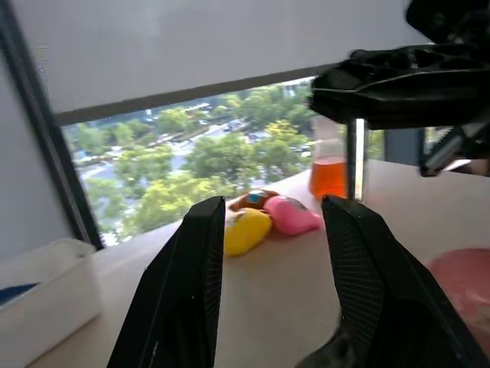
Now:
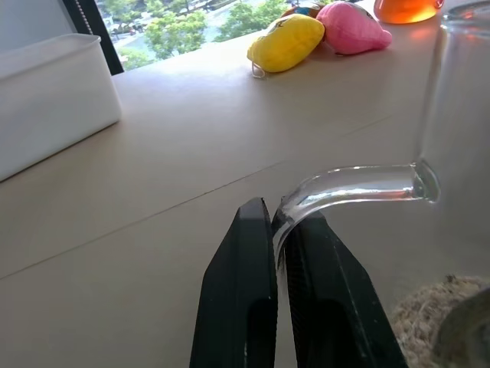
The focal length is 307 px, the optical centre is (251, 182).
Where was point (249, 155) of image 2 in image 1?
hidden
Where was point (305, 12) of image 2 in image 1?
[256, 199]
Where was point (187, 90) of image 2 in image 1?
hidden
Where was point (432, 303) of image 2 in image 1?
out of view
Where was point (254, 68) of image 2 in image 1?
hidden
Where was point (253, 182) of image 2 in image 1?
out of view
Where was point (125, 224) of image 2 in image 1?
out of view
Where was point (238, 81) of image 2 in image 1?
hidden
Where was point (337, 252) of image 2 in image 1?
on the gripper
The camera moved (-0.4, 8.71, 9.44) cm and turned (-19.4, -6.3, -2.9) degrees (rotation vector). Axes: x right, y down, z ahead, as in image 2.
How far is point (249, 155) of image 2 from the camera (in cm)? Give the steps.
In image 1: hidden, so can't triangulate
Depth ≈ 24.6 cm
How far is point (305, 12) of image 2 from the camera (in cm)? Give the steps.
In image 1: (256, 199)
Lens distortion: small
With the camera's turn undone = (256, 199) rotated by (19.4, 6.3, 2.9) degrees = (293, 93)
Disparity in y = 93 − 12 = 81 px
Pixels from centre = 93 − 182 = -89 px
Depth = (focal length × move down − pixels from centre × move ahead) / disparity = (307 × 8.71 − (-89) × 9.44) / 81 = (2673.97 − (-840.16)) / 81 = 3514.13 / 81 = 43.4 cm
